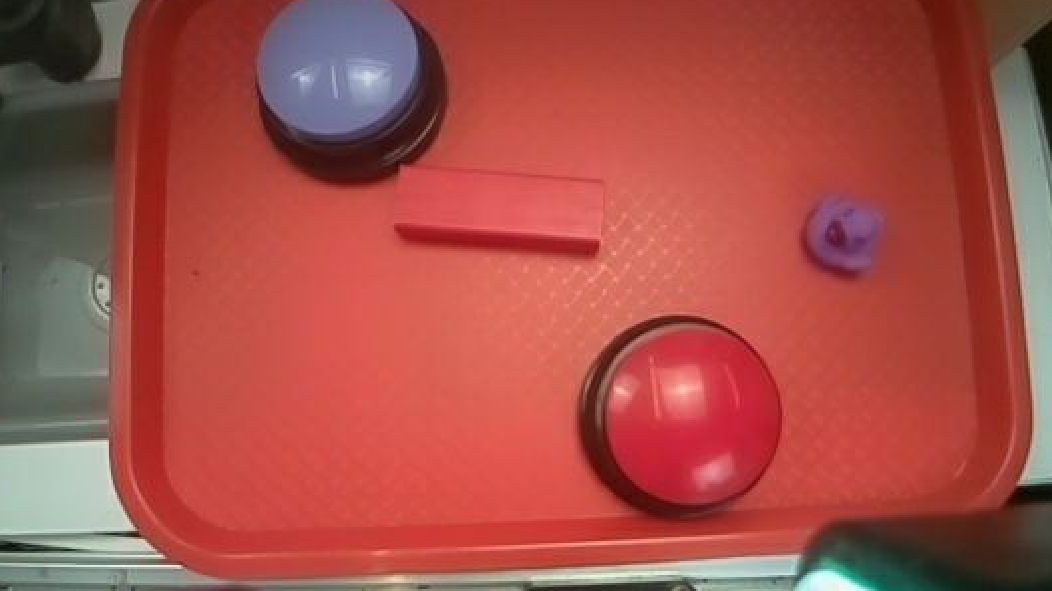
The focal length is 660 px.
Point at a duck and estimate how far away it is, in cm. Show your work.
Position in the image: (844, 235)
Opposite edges: (807, 222), (877, 246)
Apparent span = √((877 − 807)² + (246 − 222)²) = 74 px
Real span ≈ 3.4 cm
Distance from the camera = focal length × real span ÷ apparent span = 660 × 3.4 ÷ 74 = 30.3 cm
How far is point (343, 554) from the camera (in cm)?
27.5
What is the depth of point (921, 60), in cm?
31.3
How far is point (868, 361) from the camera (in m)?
0.300
